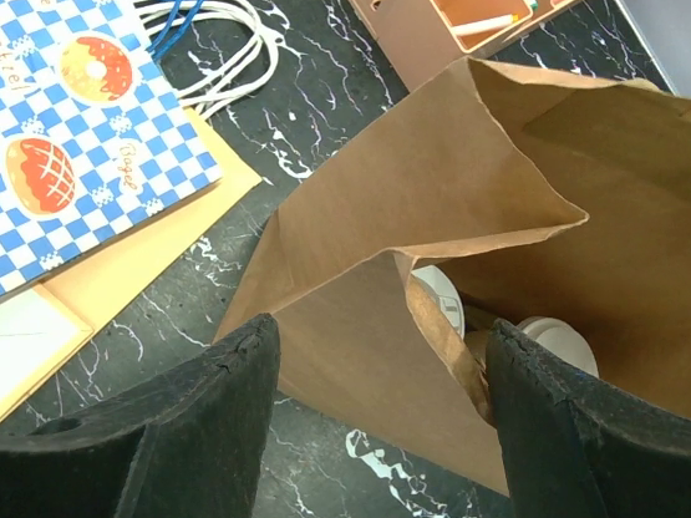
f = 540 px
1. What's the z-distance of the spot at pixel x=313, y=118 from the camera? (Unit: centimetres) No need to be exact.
45 cm
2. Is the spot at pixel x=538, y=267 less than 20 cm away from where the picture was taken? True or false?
False
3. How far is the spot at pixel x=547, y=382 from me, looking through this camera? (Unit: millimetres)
91 mm
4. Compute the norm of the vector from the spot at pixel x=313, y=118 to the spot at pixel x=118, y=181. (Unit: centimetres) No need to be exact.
16 cm
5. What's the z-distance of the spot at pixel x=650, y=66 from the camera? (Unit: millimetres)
592 mm
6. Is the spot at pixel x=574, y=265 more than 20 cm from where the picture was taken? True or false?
True
